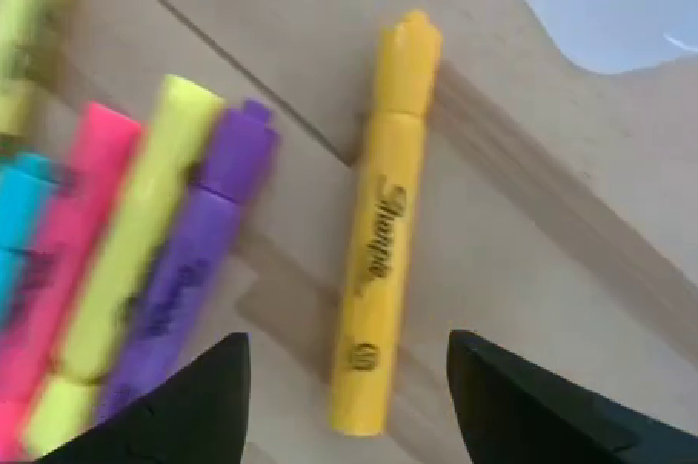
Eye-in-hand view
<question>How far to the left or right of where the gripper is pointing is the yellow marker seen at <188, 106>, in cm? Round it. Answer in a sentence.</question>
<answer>The left/right gap between the gripper fingers and the yellow marker seen at <188, 106> measures 4 cm left.</answer>
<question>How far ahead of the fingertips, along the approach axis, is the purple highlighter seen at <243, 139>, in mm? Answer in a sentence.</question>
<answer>To be level with the purple highlighter seen at <243, 139>, the gripper must still advance 49 mm.</answer>
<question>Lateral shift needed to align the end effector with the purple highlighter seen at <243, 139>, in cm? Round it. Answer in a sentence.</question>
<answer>The side offset from the fingertips to the purple highlighter seen at <243, 139> works out to 3 cm left.</answer>
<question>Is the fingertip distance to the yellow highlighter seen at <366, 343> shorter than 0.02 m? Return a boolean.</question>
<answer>false</answer>
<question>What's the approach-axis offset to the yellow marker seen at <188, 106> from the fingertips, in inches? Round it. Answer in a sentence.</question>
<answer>Moving straight along its axis, the tool tip reaches the level of the yellow marker seen at <188, 106> after 2 in.</answer>
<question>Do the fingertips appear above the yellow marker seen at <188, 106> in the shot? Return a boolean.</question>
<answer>False.</answer>
